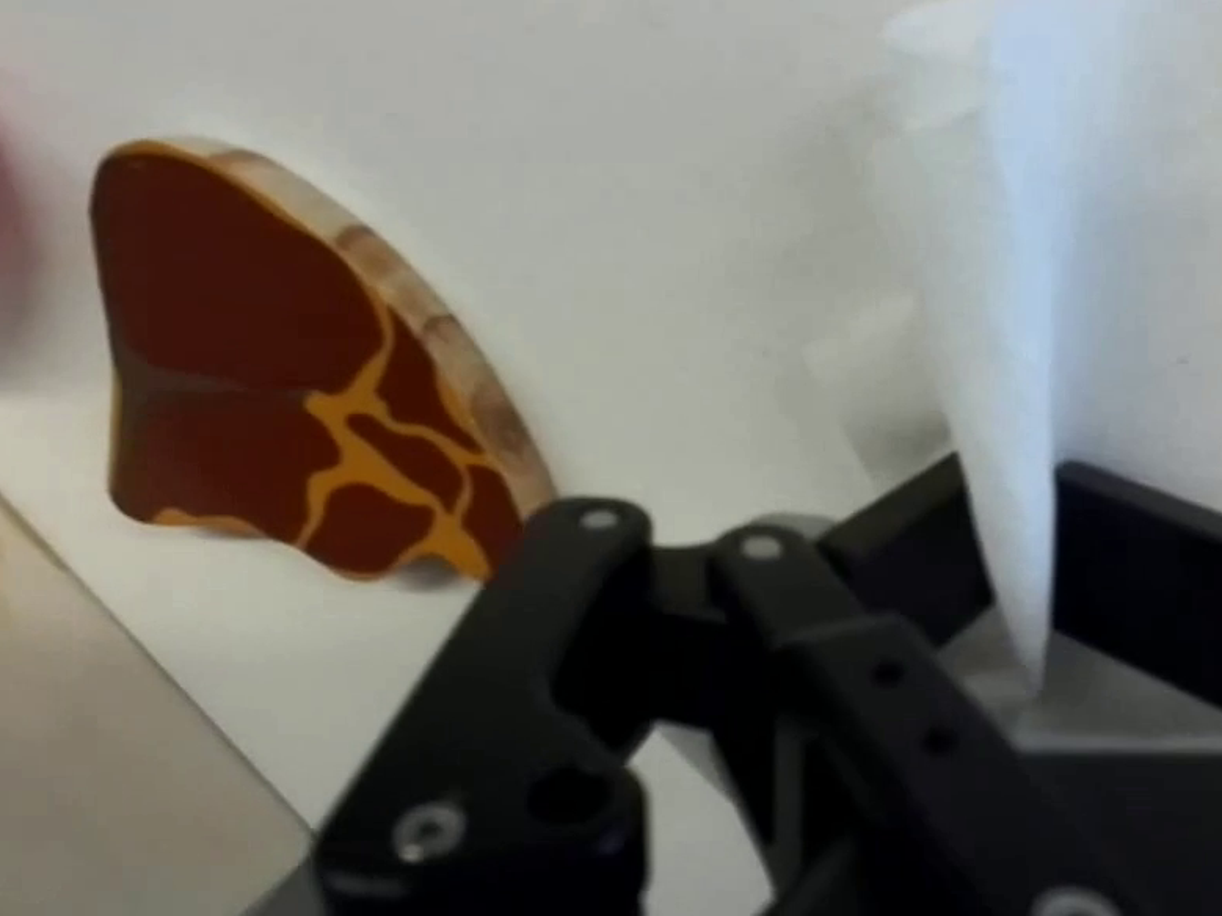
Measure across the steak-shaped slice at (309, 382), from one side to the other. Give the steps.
True span ≈ 5.4 cm
Edge pixels: (268, 538), (353, 220)
Apparent span = √((353 − 268)² + (538 − 220)²) = 329 px
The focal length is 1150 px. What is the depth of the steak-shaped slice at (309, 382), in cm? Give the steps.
Distance from the camera = focal length × true span ÷ apparent span = 1150 × 5.4 ÷ 329 = 18.9 cm
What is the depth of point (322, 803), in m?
0.208
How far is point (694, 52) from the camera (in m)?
0.156
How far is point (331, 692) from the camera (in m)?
0.201
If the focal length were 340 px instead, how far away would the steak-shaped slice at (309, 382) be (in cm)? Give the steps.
Distance from the camera = focal length × true span ÷ apparent span = 340 × 5.4 ÷ 329 = 5.6 cm
